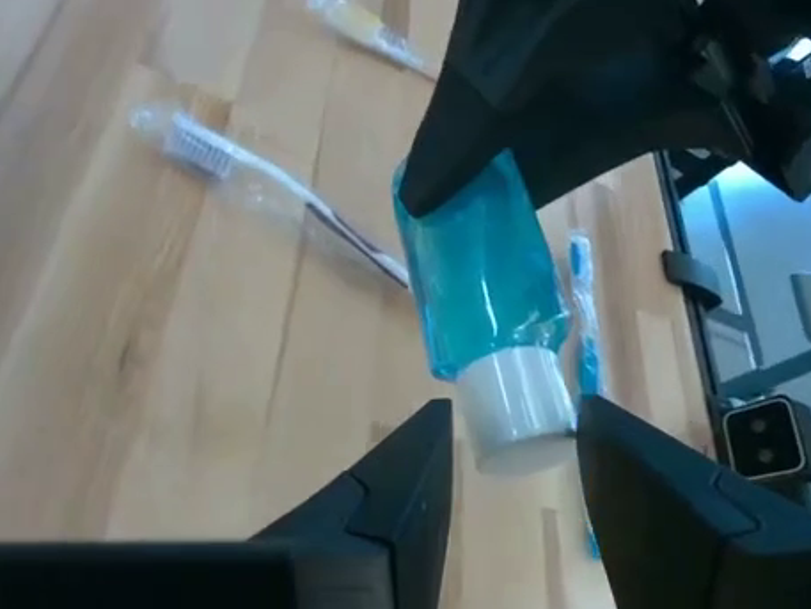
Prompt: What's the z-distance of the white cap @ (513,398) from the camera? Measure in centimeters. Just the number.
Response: 9.6

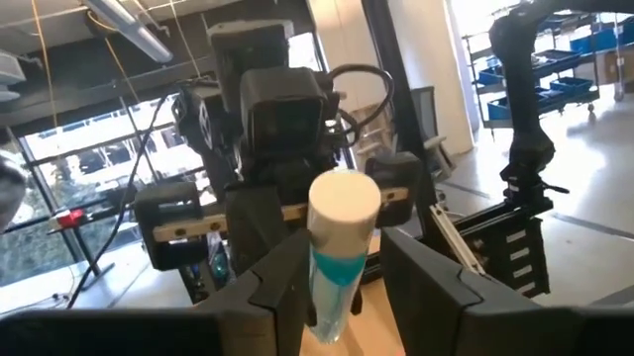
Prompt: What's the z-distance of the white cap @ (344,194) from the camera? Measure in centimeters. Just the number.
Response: 10.0

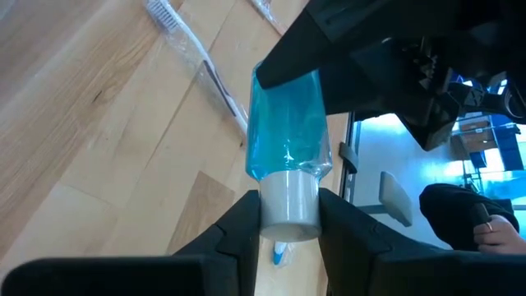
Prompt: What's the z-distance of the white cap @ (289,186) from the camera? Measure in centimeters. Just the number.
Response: 9.2

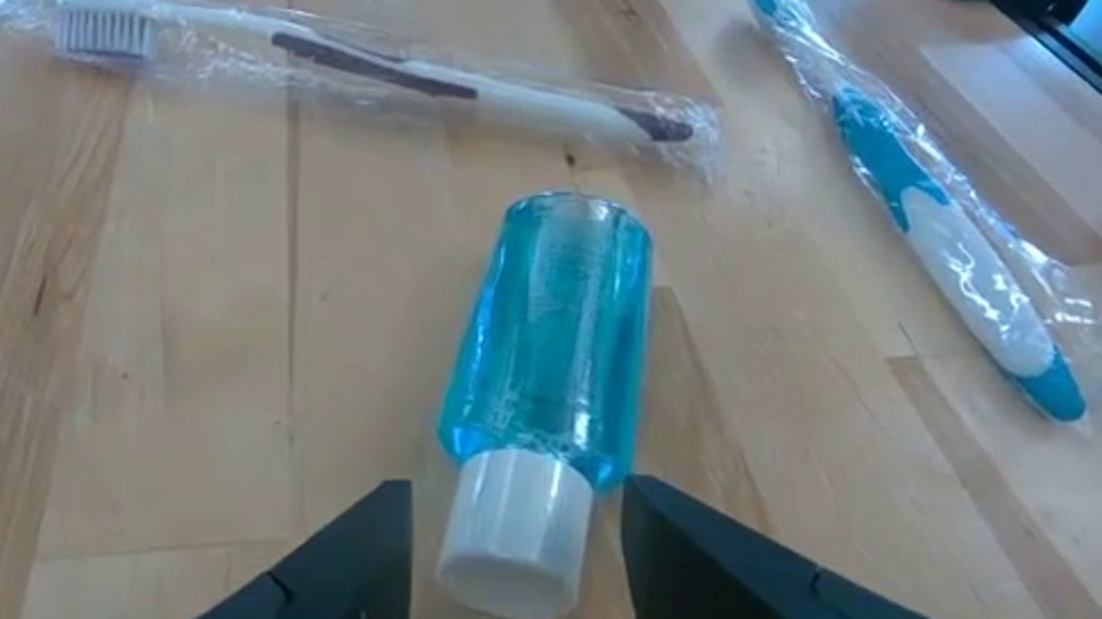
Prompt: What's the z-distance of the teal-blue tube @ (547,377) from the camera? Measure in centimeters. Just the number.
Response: 13.0

